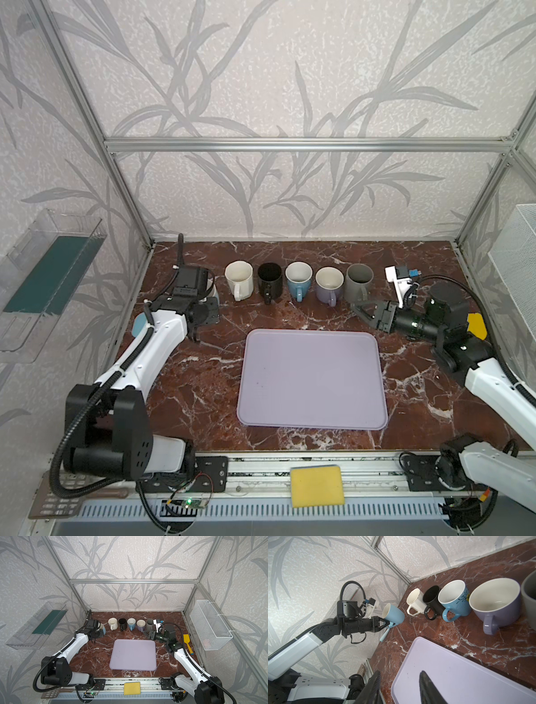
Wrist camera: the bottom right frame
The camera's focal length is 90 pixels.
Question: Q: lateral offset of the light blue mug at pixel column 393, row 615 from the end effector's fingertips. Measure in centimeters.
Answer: left by 1.9 cm

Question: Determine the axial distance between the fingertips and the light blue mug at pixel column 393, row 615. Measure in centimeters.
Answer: 36.7 cm

